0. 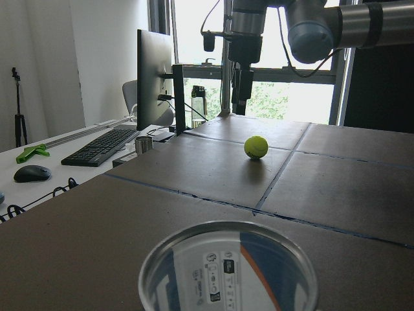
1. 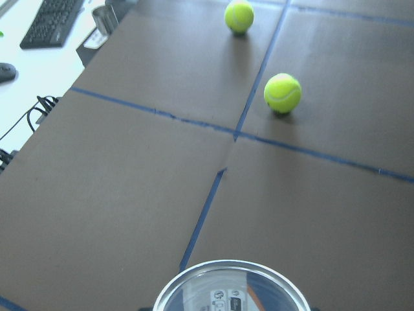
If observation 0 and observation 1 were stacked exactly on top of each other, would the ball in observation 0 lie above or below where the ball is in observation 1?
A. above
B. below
B

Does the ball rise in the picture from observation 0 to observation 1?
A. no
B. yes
B

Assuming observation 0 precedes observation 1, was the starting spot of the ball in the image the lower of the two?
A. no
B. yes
B

